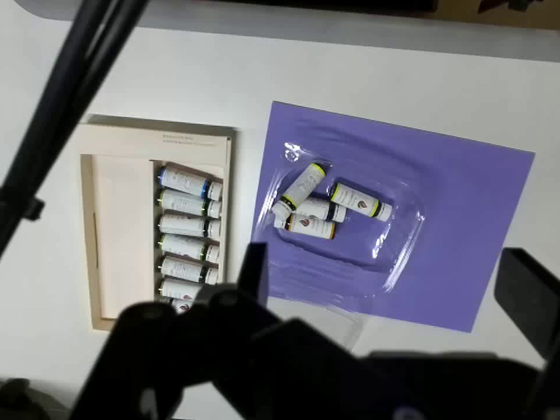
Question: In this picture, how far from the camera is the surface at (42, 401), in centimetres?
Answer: 67.4

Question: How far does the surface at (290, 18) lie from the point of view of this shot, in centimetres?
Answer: 49.1

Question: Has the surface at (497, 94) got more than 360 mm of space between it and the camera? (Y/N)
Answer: Y

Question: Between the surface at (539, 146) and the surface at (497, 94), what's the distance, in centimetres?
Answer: 8.6

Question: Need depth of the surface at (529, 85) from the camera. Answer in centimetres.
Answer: 49.2

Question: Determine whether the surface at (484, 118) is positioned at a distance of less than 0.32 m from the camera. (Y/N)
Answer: N

